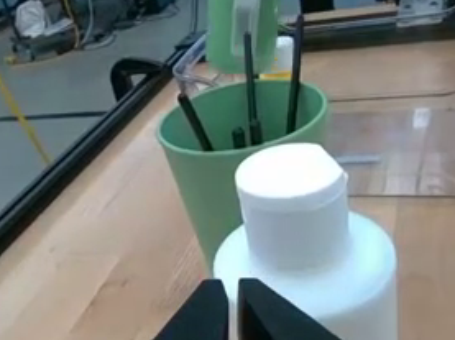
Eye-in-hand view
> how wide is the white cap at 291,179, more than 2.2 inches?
No.
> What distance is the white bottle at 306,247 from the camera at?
About 5.1 inches.
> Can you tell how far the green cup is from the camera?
9.8 inches.
